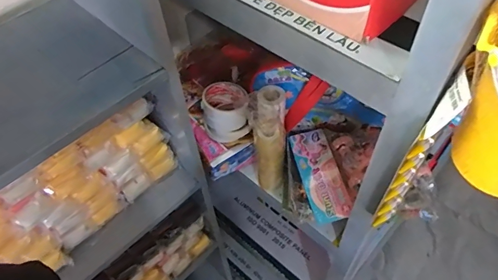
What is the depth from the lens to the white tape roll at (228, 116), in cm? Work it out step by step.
Opposite edges: (225, 81), (225, 143)
True size across the view ~ 12.3 cm
Size in pixels = 143 - 81 = 62 px
Focal length ~ 390 px
Distance from the camera = focal length * true size / size in pixels = 390 * 12.3 / 62 = 77.4 cm
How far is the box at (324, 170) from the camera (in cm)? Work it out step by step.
Opposite edges: (305, 132), (335, 221)
True size across the view ~ 17.4 cm
Size in pixels = sqrt((335 - 305)**2 + (221 - 132)**2) = 94 px
Distance from the camera = focal length * true size / size in pixels = 390 * 17.4 / 94 = 72.2 cm
